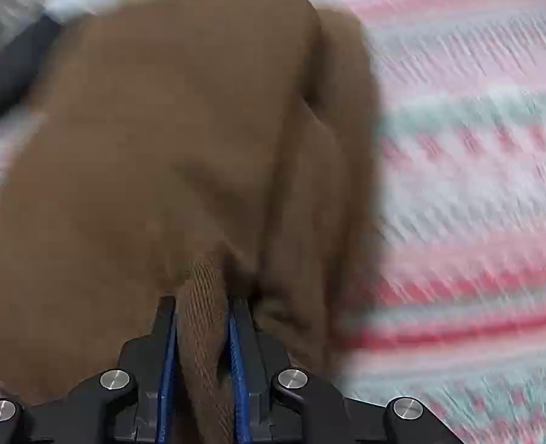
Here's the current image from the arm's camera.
Seen from the camera, the garment seen at (199, 313) lies at a depth of 10.7 centimetres.
Point (121, 215) sits 15.2 centimetres from the camera.
From the camera, point (220, 241) is more distant than point (121, 422) by 6.6 centimetres.
Point (25, 330) sits 14.6 centimetres from the camera.
